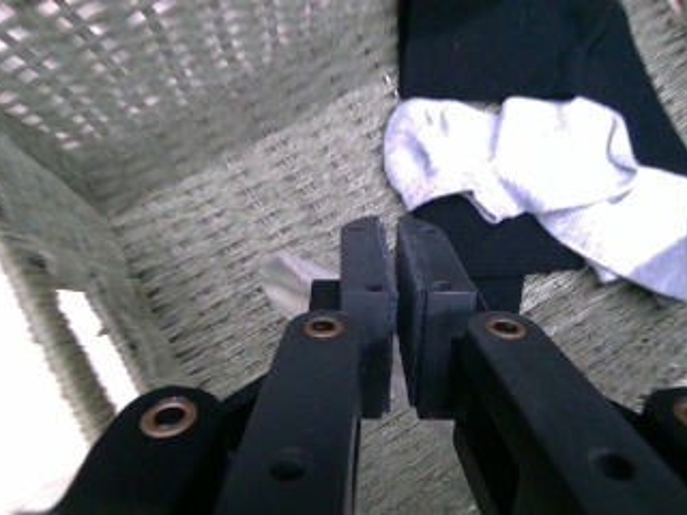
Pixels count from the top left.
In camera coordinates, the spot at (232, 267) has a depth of 26.5 centimeters.
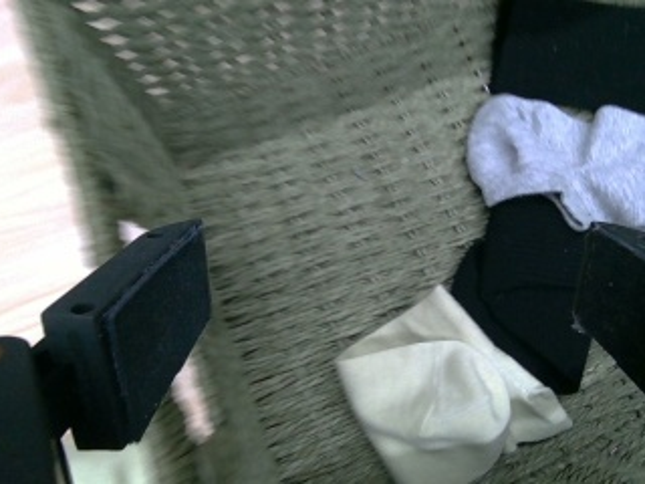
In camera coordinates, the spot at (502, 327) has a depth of 21.5 centimeters.
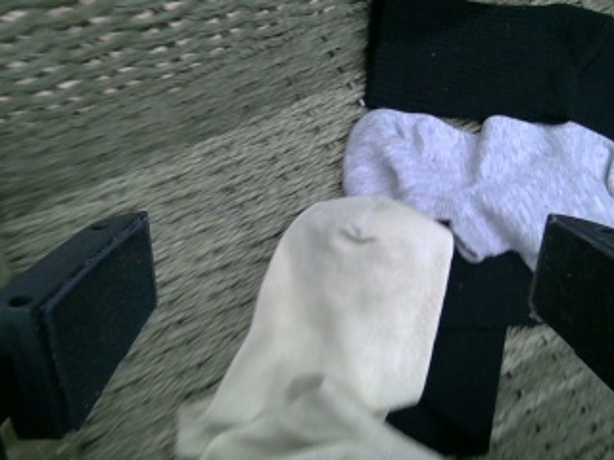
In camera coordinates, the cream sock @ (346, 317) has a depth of 17.1 centimeters.
